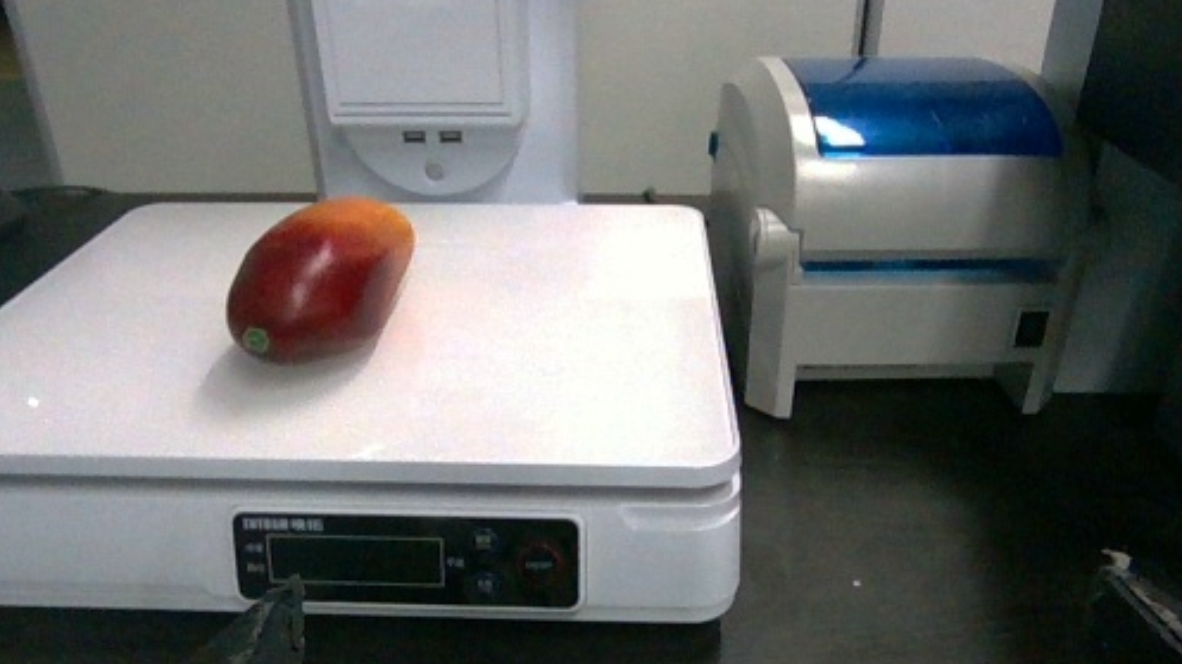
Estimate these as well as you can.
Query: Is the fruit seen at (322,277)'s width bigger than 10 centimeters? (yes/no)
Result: no
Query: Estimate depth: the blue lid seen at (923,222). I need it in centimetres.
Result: 48.3 centimeters
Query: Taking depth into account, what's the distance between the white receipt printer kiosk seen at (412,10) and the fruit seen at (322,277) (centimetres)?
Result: 25.9 centimeters
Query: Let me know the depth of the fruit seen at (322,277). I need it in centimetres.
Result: 38.7 centimeters
